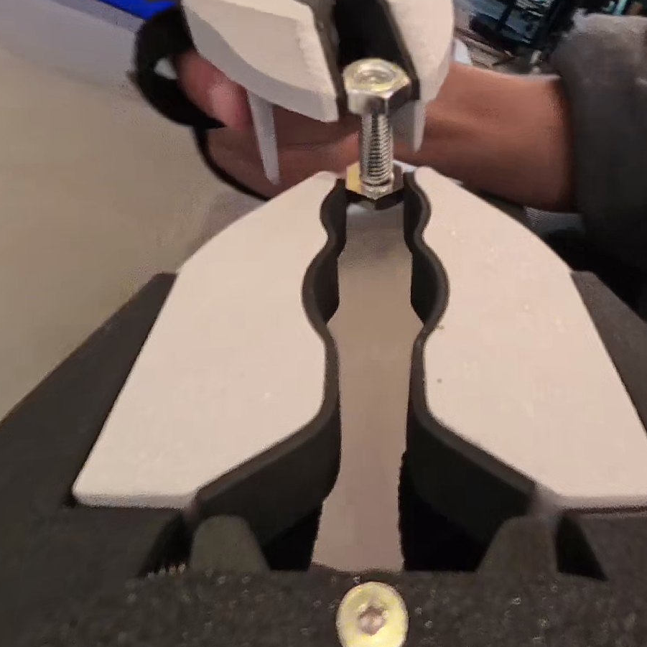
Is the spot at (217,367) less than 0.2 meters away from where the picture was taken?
yes

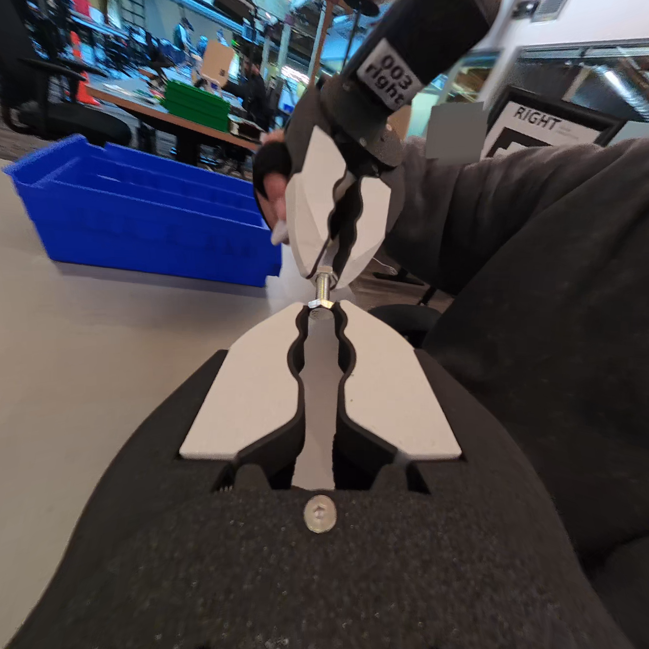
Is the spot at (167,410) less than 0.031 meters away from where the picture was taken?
no

